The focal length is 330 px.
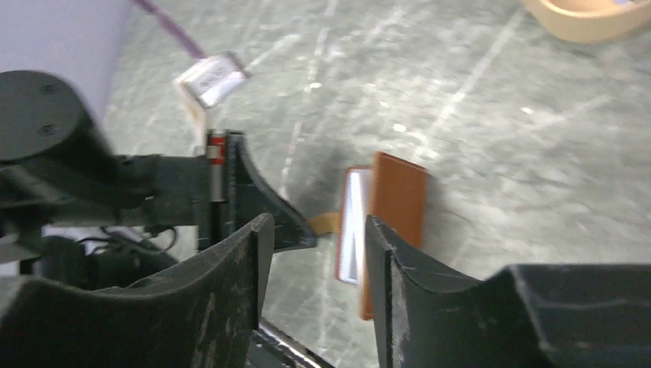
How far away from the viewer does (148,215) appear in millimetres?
242

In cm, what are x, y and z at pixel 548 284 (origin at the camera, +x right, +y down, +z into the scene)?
(2.1, 1.0, 3.2)

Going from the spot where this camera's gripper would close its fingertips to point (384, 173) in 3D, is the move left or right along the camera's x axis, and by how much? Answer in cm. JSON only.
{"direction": "right", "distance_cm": 4.4}

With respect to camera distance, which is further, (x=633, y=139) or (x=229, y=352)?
(x=633, y=139)

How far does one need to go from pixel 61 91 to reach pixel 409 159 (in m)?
0.24

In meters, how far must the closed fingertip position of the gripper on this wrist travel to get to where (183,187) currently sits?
0.14

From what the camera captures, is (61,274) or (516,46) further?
(61,274)

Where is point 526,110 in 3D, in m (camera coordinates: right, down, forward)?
(0.141, -0.052, 0.240)

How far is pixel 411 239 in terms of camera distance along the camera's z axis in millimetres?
263

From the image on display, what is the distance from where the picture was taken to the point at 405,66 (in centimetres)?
29.8

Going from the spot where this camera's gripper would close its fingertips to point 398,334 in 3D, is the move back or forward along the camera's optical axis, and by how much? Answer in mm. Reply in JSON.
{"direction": "back", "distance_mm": 73}

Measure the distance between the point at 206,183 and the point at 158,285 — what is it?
7.10 inches

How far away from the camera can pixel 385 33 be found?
315mm

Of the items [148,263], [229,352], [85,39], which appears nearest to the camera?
[229,352]

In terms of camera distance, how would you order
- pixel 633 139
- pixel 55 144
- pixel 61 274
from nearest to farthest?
pixel 55 144 < pixel 633 139 < pixel 61 274

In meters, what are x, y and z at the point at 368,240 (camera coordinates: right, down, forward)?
(0.014, 0.023, 0.132)

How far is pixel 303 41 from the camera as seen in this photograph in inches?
14.68

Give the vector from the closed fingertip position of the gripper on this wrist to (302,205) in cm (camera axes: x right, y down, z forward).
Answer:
(-2.4, 0.6, 19.4)

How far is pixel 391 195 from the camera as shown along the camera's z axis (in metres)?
0.24

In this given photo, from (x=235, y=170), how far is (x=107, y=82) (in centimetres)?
57.3

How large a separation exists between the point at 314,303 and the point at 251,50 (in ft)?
1.03

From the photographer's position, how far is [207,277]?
0.262 ft

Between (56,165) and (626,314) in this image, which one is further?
(56,165)

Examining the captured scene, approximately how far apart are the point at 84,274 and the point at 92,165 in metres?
0.30

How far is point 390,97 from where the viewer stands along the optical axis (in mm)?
303

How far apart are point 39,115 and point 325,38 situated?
26.2cm

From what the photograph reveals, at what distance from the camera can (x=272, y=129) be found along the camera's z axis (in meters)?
0.38
